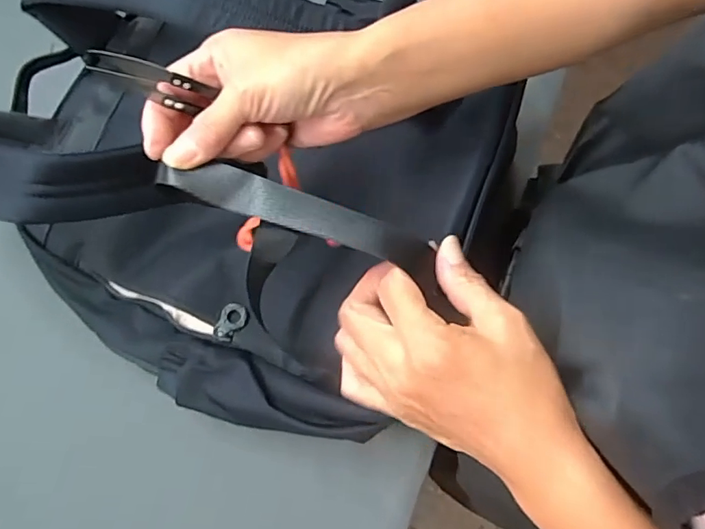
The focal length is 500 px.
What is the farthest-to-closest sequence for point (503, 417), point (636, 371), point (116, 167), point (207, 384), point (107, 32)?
point (107, 32)
point (207, 384)
point (116, 167)
point (503, 417)
point (636, 371)

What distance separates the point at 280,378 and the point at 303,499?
18.7 centimetres

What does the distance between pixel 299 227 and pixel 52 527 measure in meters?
0.360

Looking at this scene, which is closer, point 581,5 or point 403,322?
point 403,322

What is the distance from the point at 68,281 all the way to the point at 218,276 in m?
0.116

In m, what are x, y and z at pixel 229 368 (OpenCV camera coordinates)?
(-0.080, 0.068, 0.328)

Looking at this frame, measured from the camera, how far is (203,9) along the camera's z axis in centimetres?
31.9

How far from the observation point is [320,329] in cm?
33.5

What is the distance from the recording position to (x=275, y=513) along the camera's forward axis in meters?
0.446

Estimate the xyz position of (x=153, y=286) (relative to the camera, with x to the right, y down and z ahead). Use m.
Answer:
(-0.142, 0.015, 0.357)

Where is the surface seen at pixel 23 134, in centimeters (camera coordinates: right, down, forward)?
(-25.6, -10.1, 37.9)

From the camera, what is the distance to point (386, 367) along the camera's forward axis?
0.769ft

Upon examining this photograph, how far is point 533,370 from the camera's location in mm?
222

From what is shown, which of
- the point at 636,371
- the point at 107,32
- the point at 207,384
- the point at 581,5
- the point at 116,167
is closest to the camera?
the point at 636,371

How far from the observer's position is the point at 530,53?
0.857 feet

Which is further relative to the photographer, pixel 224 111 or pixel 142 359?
pixel 142 359

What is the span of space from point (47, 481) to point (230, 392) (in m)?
0.232

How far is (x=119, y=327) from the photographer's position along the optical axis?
14.45 inches

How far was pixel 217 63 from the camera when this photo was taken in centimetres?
24.9

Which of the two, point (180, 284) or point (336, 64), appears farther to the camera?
point (180, 284)

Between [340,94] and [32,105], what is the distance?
0.322m

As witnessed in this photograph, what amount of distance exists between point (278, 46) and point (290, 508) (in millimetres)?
384

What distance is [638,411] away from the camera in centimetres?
18.0
